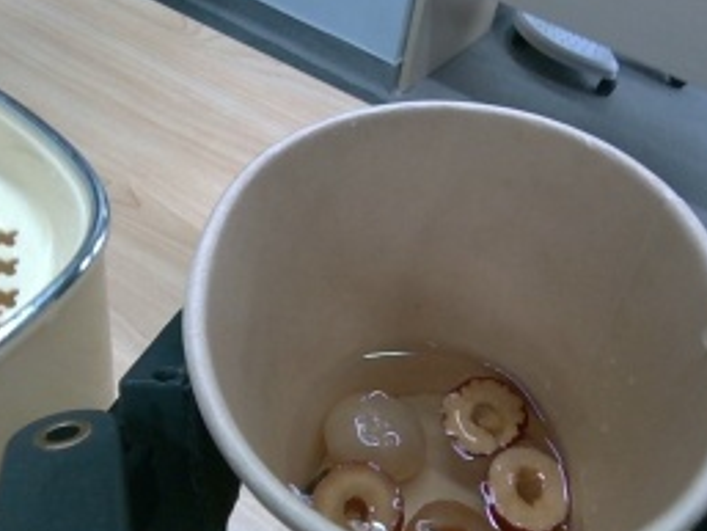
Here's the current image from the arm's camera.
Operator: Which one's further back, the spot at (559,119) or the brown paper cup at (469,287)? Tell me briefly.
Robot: The more distant is the spot at (559,119).
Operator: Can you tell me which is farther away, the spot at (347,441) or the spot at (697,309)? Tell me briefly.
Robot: It's the spot at (347,441).
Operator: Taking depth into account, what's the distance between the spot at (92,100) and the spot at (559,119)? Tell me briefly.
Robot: approx 150.0 cm
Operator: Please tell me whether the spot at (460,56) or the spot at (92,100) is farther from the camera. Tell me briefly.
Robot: Probably the spot at (460,56).
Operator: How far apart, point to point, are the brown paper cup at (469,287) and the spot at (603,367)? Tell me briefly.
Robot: Just about 3.6 cm.
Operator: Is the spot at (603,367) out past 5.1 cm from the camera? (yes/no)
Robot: Yes.
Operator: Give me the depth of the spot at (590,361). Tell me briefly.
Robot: About 10.7 cm from the camera.
